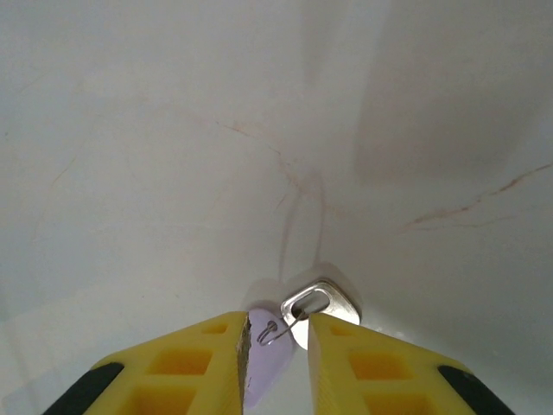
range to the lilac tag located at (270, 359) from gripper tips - 0.036 metres
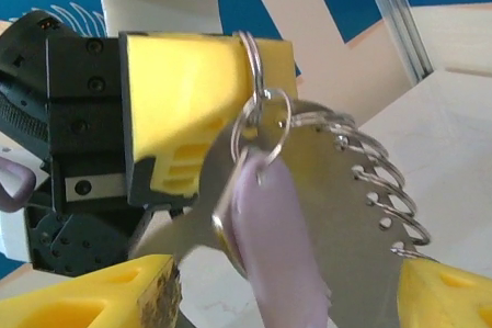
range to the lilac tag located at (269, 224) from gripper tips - 0.012 metres
